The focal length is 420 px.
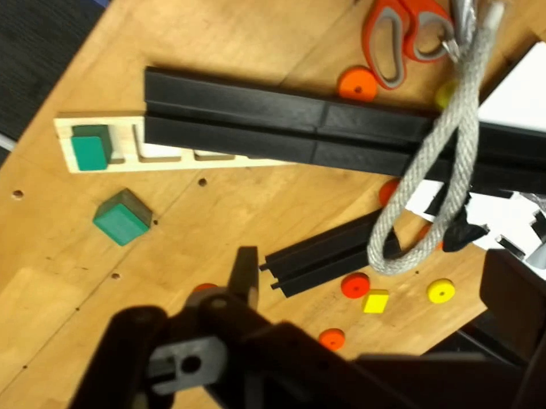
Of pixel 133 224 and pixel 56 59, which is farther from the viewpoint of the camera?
pixel 56 59

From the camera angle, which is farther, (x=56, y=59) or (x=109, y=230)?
(x=56, y=59)

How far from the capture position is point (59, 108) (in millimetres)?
379

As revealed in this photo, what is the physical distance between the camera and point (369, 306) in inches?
21.92

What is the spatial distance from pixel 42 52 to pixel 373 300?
1.16 meters

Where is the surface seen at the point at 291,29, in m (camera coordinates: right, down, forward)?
(0.016, -0.151, 0.363)

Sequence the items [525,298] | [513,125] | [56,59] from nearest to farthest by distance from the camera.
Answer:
[525,298] → [513,125] → [56,59]

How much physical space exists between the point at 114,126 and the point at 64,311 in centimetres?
25.7

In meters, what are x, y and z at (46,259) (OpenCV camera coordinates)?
(-0.244, 0.060, 0.468)

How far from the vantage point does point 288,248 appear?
492 millimetres

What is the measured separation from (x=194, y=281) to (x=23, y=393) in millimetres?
299

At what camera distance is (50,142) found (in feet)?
1.30

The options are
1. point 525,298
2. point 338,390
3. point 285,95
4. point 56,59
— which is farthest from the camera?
point 56,59

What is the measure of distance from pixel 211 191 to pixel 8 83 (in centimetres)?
111.4

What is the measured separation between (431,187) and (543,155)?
114mm

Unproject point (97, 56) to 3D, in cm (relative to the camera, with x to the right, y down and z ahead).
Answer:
(-14.5, -12.3, 35.9)

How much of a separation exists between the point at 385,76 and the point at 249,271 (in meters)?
0.32

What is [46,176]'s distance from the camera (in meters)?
0.41

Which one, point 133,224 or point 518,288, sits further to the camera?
point 133,224

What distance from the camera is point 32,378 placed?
568mm

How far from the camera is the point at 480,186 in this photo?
43.0cm

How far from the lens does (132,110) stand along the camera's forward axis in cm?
38.6

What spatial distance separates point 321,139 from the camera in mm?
390
